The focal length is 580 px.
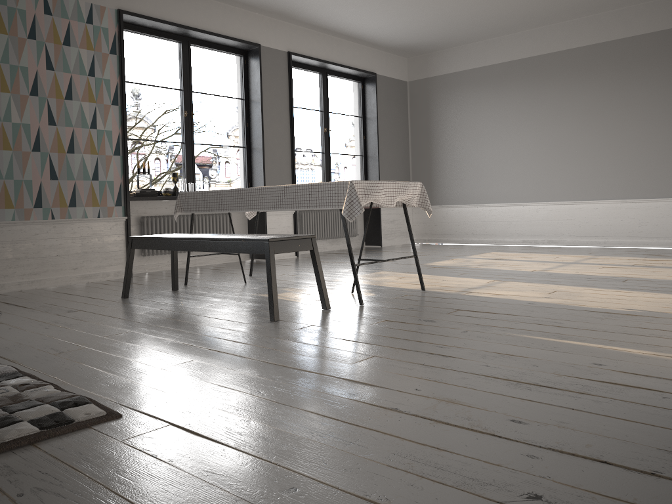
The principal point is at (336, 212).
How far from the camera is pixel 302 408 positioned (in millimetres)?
1799

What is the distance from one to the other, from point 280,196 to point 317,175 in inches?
1935

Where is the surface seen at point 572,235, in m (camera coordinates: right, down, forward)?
(3.16, 0.31, 7.76)

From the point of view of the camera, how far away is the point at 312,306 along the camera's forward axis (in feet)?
12.0

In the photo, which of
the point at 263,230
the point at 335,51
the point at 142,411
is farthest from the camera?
the point at 335,51

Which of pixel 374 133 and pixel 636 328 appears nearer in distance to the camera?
pixel 636 328

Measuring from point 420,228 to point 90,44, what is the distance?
5.64m

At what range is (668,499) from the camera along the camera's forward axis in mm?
1185

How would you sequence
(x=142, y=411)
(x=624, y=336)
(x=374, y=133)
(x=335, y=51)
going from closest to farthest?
(x=142, y=411), (x=624, y=336), (x=335, y=51), (x=374, y=133)

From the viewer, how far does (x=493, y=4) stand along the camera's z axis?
22.9 feet

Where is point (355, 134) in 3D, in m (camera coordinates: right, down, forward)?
(0.30, -1.21, 9.05)

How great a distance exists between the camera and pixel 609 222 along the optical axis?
7449 mm

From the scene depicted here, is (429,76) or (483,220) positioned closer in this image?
(483,220)

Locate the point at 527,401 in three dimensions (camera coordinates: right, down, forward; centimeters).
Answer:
(59, 58, 180)

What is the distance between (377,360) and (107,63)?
14.8ft

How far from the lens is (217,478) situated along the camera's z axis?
4.41ft

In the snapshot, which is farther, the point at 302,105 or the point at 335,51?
the point at 302,105

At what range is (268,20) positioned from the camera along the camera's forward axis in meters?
7.16

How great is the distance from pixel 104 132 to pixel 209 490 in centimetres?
488

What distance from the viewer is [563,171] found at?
7818mm

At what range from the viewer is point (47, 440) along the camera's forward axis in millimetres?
1610

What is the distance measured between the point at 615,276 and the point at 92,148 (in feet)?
15.5

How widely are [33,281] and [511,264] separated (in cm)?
442
